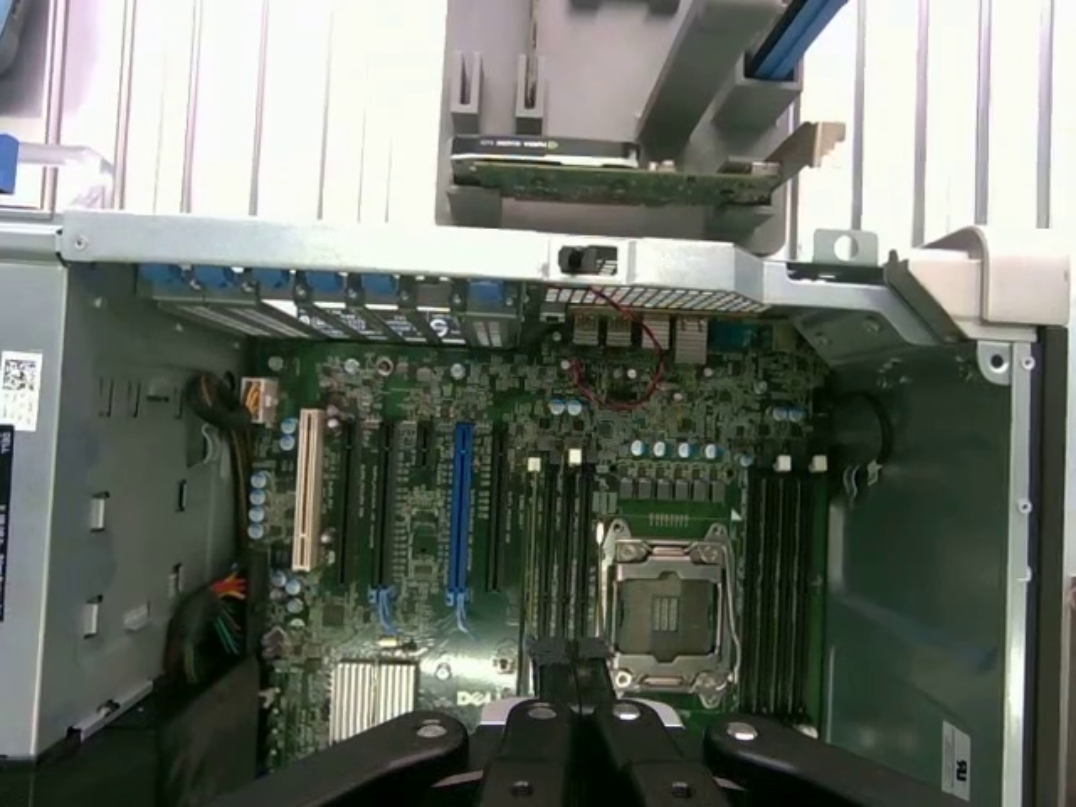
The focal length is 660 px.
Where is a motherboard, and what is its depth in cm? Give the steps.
Location: (464, 505)
Endpoints: (252, 555), (824, 516)
Size in the image = √((824 − 252)² + (555 − 516)²) = 573 px
Real size ≈ 31.6 cm
Depth = focal length × real size / size in the image = 660 × 31.6 / 573 = 36.4 cm
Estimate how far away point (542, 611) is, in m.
0.366
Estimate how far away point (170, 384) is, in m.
0.290
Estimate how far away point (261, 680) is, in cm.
35.9
